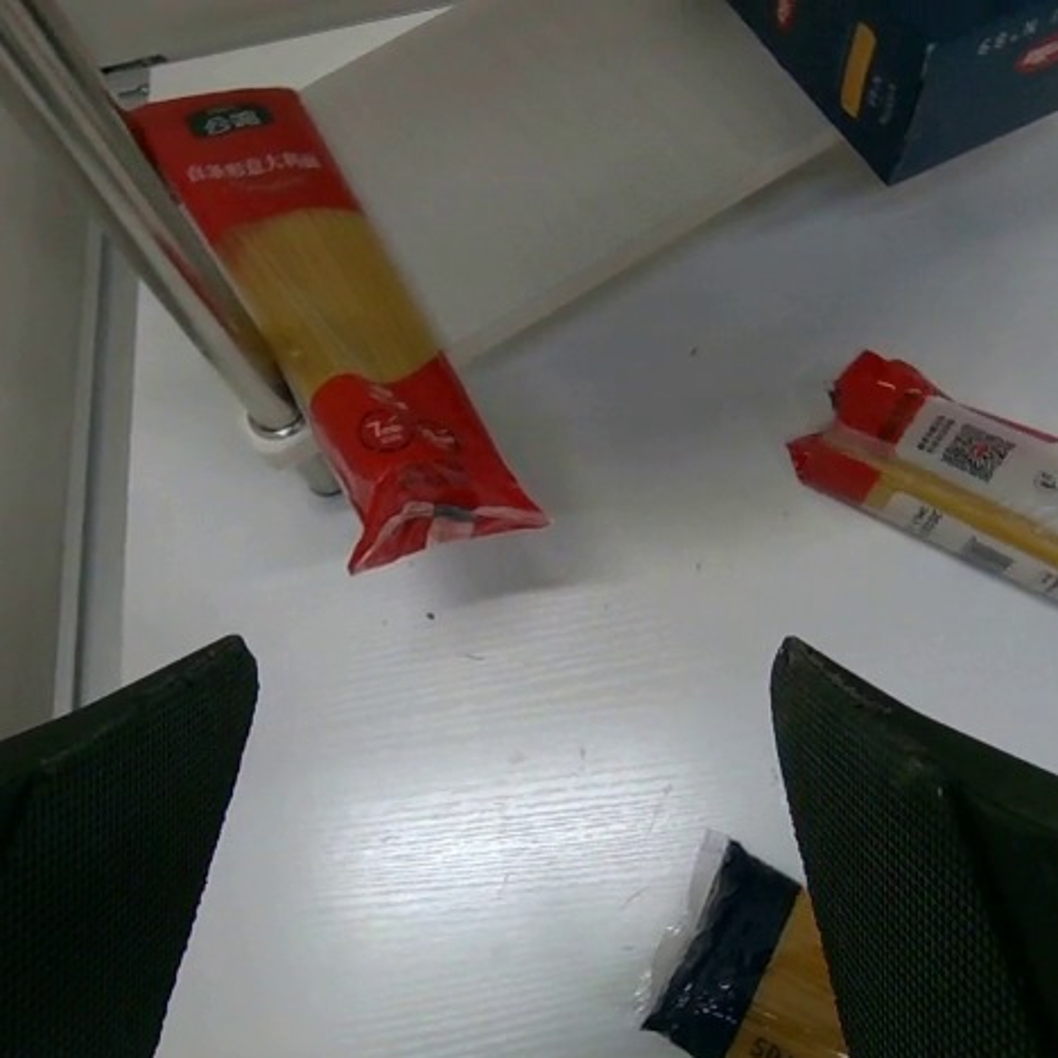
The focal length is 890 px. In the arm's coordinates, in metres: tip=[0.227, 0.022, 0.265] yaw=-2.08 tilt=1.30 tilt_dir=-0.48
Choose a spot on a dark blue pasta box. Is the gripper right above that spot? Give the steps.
Dark blue pasta box: at (921, 80)
Where the gripper would land: (593, 826)
Error right in the image ≈ 0.144 m
Error up in the image ≈ 0.275 m
Image right, in the arm's axes = (cos(yaw), sin(yaw)) = (cos(-2.08), sin(-2.08)) = (-0.487, -0.873)
Image up, in the arm's axes = (-sin(yaw), cos(yaw)) = (0.873, -0.487)
Move = error right × image right + error up × image up = 0.144 × (-0.487, -0.873) + 0.275 × (0.873, -0.487) = (0.170, -0.260) m
Target = tip + move = (0.227, 0.022) + (0.170, -0.260) = (0.397, -0.238) m
Distance to move = √(0.170² + (-0.260)²) = 0.311 m
Lined up (within 0.02 m)? 0.311 ≥ 0.02, so no
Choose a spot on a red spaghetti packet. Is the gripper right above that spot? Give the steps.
Red spaghetti packet: at (243, 157)
Where the gripper would land: (593, 826)
Error right in the image ≈ -0.151 m
Error up in the image ≈ 0.282 m
Image right, in the arm's axes = (cos(yaw), sin(yaw)) = (cos(-2.08), sin(-2.08)) = (-0.487, -0.873)
Image up, in the arm's axes = (-sin(yaw), cos(yaw)) = (0.873, -0.487)
Move = error right × image right + error up × image up = -0.151 × (-0.487, -0.873) + 0.282 × (0.873, -0.487) = (0.320, -0.006) m
Target = tip + move = (0.227, 0.022) + (0.320, -0.006) = (0.547, 0.016) m
Distance to move = √(0.320² + (-0.006)²) = 0.320 m
Lined up (within 0.02 m)? 0.320 ≥ 0.02, so no
